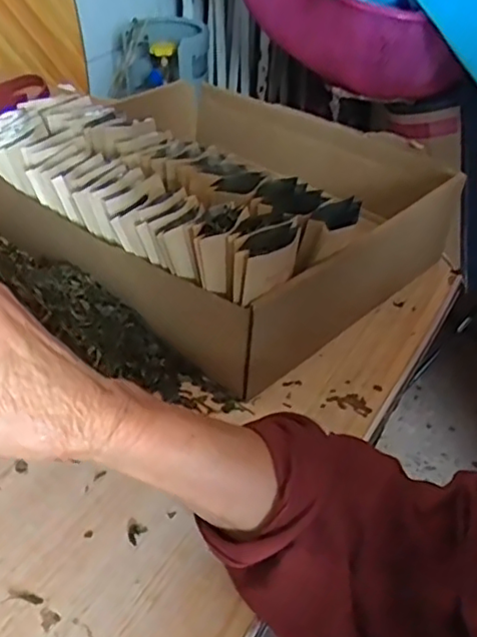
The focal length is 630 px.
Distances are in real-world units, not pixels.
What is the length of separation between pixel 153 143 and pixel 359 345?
225mm

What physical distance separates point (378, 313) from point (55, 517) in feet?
1.00

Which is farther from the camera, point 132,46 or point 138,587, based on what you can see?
point 132,46

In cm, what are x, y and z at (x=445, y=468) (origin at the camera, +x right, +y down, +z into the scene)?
(44.1, 32.2, 135.7)

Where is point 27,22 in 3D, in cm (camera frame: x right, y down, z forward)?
(-36.8, -51.2, 112.8)

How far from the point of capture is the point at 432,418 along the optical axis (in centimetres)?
146.3

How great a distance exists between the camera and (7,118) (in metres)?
0.54

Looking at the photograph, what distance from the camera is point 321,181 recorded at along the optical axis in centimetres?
68.1

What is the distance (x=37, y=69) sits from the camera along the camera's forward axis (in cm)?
116.1

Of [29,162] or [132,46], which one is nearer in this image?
[29,162]

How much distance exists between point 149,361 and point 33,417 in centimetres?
19.0

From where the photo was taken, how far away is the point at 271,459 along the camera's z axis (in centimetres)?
30.5

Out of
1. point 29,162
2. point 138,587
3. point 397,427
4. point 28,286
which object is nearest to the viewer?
point 138,587

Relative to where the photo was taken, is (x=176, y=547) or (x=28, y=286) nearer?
(x=176, y=547)

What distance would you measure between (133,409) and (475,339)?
1384 millimetres

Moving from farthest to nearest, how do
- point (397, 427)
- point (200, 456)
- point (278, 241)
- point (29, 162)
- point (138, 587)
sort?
point (397, 427) > point (29, 162) > point (278, 241) > point (138, 587) > point (200, 456)

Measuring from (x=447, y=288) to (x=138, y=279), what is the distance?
0.28 m

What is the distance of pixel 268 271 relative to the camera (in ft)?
1.26

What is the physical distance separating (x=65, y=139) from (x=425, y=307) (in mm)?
324

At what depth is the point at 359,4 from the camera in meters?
1.04

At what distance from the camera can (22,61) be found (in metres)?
1.12

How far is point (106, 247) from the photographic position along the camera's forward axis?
0.45 m

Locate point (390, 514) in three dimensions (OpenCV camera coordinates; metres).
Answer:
(0.072, 0.094, 0.300)
